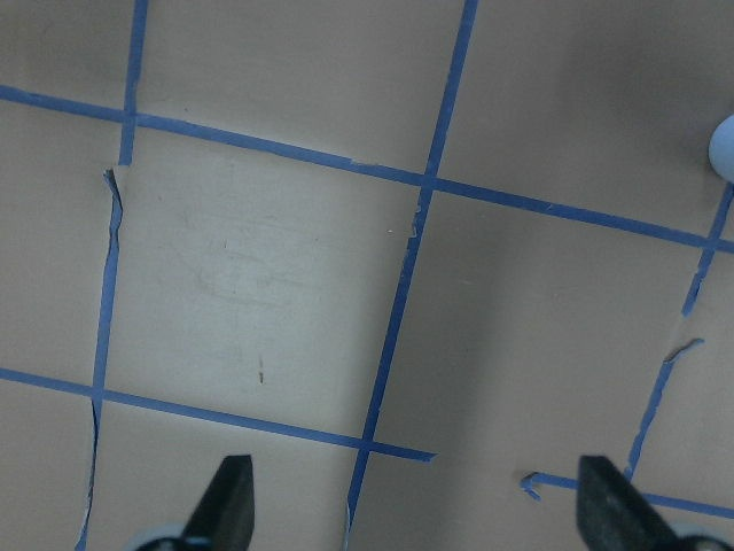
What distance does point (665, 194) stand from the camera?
43.1 cm

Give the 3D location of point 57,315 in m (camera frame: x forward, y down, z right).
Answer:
(0.451, 0.032, -0.265)

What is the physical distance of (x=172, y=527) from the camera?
0.50 metres

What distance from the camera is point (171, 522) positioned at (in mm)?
496

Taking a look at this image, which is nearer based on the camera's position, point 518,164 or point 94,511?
point 518,164

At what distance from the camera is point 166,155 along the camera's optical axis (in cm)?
42.2

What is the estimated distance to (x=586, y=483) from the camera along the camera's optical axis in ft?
0.46

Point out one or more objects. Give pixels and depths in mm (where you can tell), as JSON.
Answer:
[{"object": "brown paper table", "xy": [287, 264], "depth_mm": 442}, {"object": "blue cup", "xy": [723, 148]}]

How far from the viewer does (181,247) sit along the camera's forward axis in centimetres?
43.9

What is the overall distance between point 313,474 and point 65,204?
1.027ft

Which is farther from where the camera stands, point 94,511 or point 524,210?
point 94,511

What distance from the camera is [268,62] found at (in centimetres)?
40.7

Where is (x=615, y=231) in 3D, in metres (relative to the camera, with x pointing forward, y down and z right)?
(0.437, -0.038, 0.201)

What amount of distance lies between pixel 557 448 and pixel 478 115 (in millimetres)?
301

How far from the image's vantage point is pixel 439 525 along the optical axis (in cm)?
49.8

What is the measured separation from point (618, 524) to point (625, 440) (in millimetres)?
408

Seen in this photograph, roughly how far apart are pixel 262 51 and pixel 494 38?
6.98 inches

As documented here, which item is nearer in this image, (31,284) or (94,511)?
(31,284)
